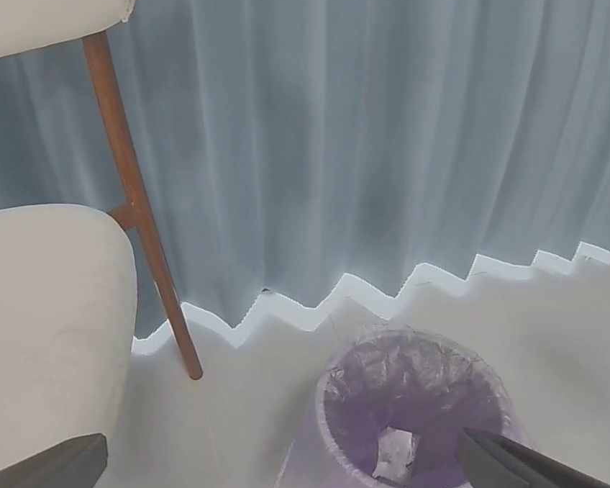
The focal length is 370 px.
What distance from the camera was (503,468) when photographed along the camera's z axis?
0.070 m

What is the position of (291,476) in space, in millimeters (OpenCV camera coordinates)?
(-11, 264, 378)

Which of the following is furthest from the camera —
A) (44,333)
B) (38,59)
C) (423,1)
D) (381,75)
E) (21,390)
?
(381,75)

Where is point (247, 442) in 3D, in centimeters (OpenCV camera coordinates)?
(-9.6, 34.6, 59.3)

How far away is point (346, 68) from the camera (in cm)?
60.0

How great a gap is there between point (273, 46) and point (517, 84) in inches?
18.31

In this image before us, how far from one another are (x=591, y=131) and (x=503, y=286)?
0.464 m

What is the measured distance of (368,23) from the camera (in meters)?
0.596

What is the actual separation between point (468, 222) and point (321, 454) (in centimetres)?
66.9

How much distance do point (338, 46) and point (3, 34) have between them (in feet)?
1.524

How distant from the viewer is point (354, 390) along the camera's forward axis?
0.431 meters

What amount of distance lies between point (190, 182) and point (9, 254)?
36.0cm

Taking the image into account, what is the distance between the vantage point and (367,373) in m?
0.446

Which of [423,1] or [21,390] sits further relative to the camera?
[423,1]

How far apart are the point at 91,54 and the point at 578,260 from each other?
1328 millimetres

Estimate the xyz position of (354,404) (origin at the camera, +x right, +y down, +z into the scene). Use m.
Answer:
(0.062, 0.195, 0.431)

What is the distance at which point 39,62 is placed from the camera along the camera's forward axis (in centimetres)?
43.9

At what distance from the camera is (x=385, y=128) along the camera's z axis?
2.263ft

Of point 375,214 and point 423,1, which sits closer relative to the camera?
point 423,1

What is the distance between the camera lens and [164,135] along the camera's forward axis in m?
0.598

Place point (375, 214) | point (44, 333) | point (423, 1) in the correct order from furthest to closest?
1. point (375, 214)
2. point (423, 1)
3. point (44, 333)

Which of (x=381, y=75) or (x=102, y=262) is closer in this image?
(x=102, y=262)

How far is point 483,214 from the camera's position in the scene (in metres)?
0.814
